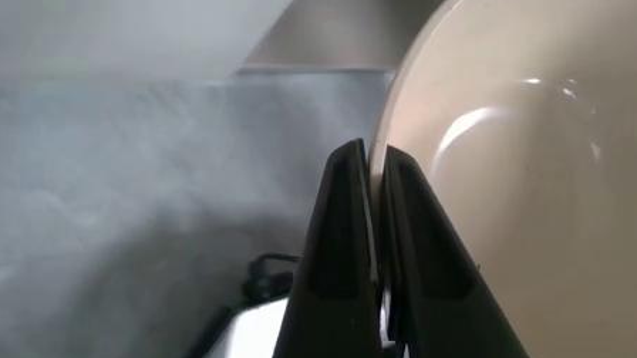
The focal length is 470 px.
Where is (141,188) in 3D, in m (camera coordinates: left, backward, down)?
(0.268, -0.711, 0.014)

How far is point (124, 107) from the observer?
2.337ft

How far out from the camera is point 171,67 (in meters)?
0.594

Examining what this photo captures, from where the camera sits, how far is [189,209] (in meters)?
0.739

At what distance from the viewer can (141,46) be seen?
50.8cm

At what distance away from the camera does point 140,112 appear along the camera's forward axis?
0.722 meters

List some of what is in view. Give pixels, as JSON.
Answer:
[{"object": "bowl", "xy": [596, 164]}]

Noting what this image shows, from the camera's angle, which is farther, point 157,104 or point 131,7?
point 157,104

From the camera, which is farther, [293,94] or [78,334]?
[293,94]

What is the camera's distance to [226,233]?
0.761m

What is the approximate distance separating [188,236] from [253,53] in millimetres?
300

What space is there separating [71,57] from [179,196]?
282mm

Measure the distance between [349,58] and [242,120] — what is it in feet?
0.678

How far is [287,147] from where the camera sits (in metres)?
0.823

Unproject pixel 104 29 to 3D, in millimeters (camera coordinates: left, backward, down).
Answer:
(207, -454, -145)

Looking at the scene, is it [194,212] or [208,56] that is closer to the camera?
[208,56]

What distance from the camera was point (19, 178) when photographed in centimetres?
64.3

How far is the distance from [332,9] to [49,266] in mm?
566
